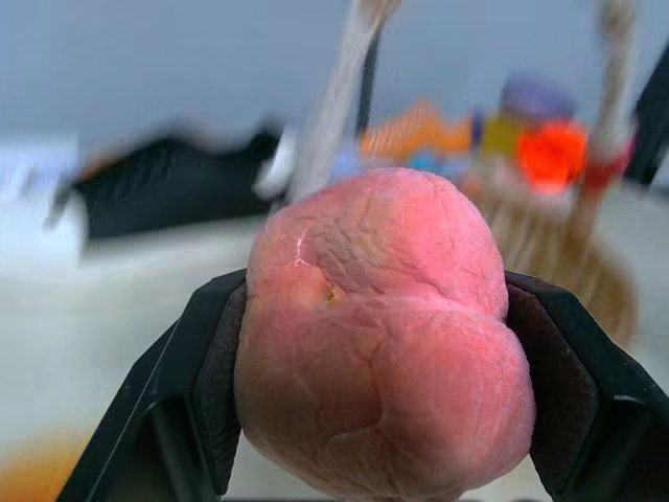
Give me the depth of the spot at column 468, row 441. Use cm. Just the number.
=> 6.1
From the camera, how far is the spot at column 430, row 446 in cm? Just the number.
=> 6.0
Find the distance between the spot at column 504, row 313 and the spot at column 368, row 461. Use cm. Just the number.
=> 3.8
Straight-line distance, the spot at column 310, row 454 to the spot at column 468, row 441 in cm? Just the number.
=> 2.5
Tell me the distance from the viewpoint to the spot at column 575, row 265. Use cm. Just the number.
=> 26.1
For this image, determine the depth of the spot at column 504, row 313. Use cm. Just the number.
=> 7.9
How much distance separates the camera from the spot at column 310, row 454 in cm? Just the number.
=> 6.6
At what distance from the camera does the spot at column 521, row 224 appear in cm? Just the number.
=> 30.1
